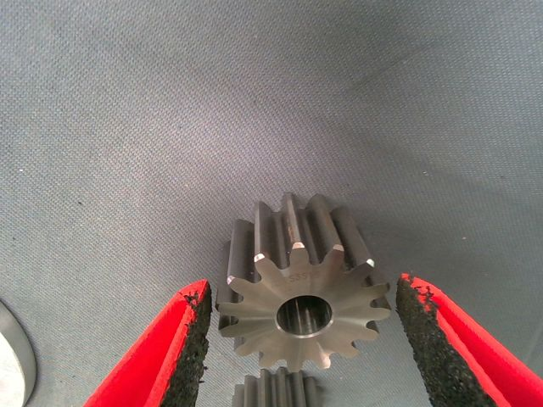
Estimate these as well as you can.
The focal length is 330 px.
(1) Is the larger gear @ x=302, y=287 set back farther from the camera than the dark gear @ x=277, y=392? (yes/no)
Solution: no
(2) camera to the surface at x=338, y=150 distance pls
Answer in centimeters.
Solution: 9.7 cm
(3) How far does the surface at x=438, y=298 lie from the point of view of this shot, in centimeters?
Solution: 7.7 cm
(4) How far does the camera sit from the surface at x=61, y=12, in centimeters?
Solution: 7.7 cm
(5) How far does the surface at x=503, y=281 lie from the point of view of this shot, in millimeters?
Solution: 124 mm
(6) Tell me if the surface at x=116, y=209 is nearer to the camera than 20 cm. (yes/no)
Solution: yes
